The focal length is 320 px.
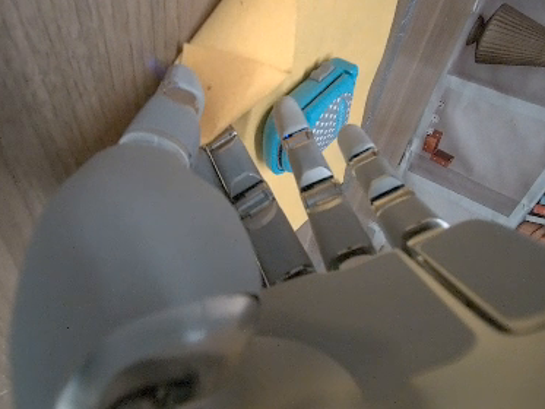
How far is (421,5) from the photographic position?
1.149 feet

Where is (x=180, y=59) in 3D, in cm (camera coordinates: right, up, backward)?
(-4.3, 6.2, -14.3)

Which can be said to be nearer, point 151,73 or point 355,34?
point 151,73

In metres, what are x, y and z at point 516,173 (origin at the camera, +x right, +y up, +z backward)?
(0.400, 0.050, -0.601)

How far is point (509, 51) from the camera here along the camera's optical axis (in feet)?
1.704

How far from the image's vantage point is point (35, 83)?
10.2 cm

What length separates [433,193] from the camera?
716 millimetres

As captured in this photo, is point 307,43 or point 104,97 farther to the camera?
point 307,43

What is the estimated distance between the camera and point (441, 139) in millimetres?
645

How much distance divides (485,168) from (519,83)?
14.4 centimetres

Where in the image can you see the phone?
(313, 111)

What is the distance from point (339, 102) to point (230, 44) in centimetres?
11.6

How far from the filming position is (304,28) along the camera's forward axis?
211mm

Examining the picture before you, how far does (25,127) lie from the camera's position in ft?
0.351

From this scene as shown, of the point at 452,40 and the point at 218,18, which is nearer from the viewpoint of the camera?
the point at 218,18

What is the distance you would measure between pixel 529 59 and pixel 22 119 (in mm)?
627

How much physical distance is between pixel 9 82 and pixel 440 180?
723 mm

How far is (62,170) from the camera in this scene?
0.127 m
